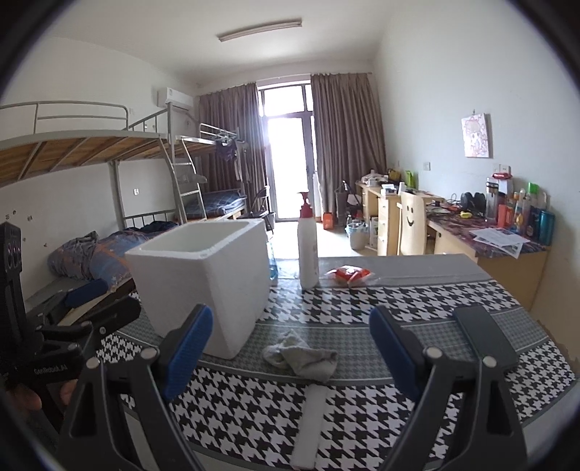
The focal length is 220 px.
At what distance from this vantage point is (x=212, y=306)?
243 mm

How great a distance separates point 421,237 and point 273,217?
2.928 m

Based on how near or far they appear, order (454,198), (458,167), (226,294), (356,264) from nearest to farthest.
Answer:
1. (226,294)
2. (356,264)
3. (458,167)
4. (454,198)

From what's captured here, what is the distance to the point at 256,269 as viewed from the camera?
34.9 centimetres

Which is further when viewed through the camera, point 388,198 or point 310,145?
point 310,145

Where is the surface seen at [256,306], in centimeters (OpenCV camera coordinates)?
(-5.6, 9.9, 35.6)

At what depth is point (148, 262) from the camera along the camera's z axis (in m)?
0.251

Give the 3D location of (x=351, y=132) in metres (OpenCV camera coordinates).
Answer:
(1.026, -1.944, 3.303)

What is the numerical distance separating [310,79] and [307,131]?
103.2 centimetres

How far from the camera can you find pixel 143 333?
326mm

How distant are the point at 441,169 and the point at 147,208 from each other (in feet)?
11.454

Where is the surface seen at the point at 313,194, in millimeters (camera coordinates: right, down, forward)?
(409, -944, 3929)

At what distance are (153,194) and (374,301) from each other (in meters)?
3.253

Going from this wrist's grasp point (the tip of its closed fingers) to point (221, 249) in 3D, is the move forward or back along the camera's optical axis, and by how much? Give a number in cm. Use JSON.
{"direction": "forward", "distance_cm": 12.3}

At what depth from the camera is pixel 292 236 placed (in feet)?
10.746

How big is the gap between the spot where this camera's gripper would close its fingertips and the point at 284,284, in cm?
35.8

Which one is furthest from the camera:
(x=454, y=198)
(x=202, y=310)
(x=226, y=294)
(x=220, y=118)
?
(x=220, y=118)

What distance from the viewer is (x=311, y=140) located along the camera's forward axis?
359.7 centimetres

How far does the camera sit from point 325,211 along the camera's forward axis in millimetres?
3774

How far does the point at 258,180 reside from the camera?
3774 millimetres

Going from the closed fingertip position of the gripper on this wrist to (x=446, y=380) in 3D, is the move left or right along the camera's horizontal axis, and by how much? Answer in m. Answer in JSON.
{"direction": "right", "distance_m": 0.051}

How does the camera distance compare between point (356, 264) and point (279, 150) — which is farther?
point (279, 150)

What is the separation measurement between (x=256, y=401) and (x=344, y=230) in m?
3.286

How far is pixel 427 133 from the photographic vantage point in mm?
1690

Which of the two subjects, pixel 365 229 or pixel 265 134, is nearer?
pixel 365 229

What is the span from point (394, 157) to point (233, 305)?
3.365 meters

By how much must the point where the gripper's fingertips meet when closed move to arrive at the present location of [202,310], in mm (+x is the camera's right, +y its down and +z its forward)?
(-45, -5, -27)
